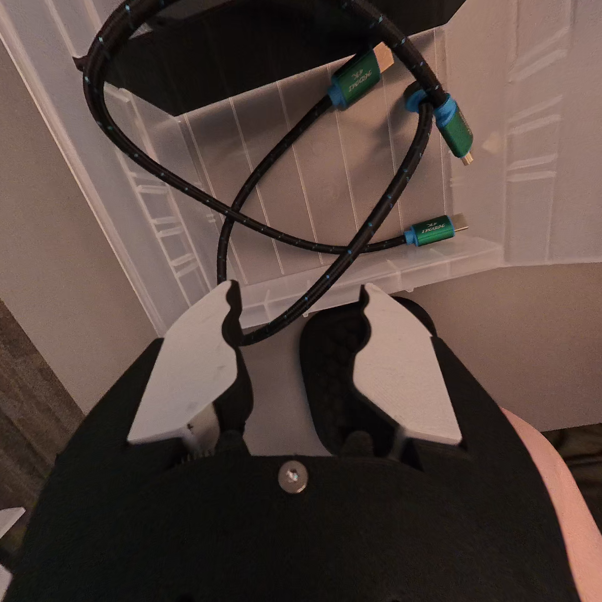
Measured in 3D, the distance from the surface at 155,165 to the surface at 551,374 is 370 mm.
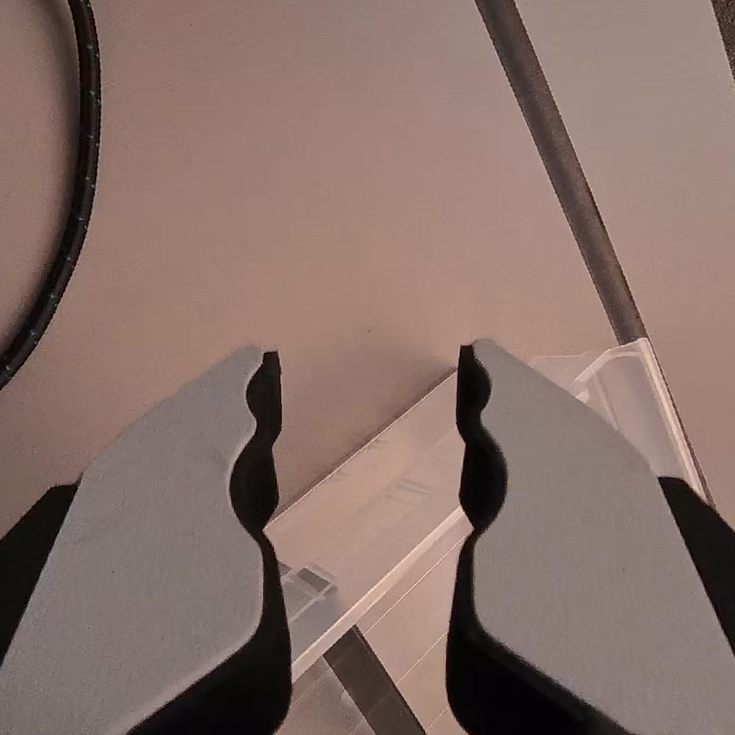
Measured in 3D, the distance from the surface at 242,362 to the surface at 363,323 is 190 mm.
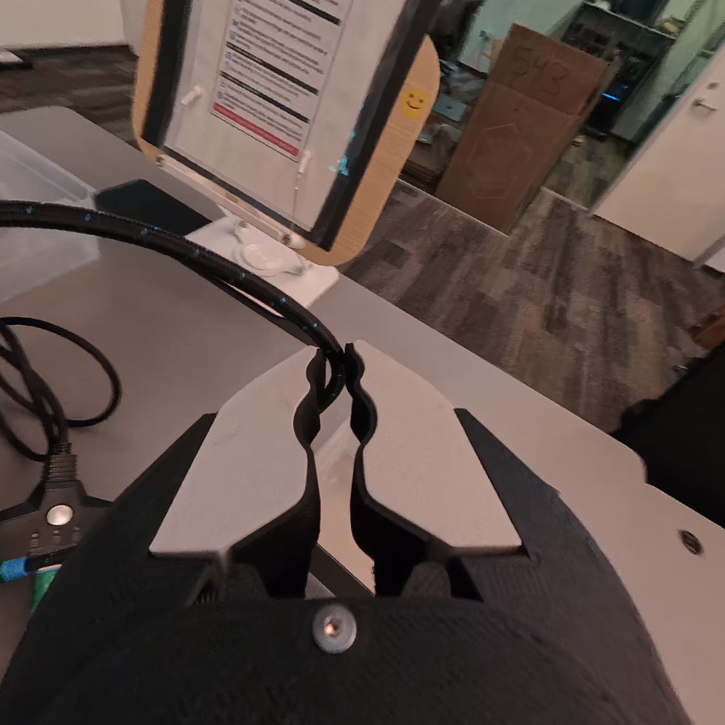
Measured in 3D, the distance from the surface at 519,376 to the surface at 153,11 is 1706 mm.
